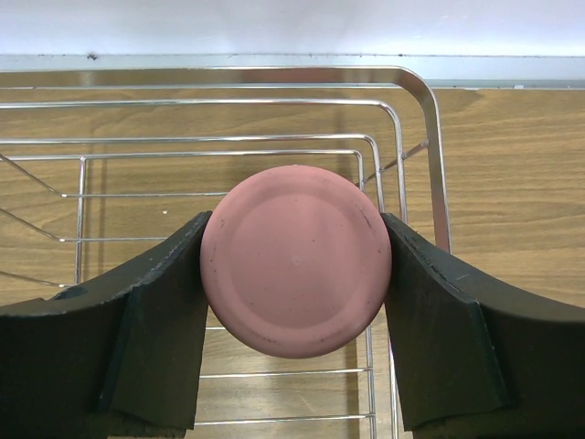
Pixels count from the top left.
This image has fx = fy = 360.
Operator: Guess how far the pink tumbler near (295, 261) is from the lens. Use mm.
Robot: 109
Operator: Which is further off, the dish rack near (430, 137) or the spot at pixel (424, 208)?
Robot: spot at pixel (424, 208)
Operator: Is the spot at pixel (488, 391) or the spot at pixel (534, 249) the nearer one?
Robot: spot at pixel (488, 391)
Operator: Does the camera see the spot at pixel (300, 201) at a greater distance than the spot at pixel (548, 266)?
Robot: No.
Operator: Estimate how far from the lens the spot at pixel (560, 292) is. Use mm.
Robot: 287
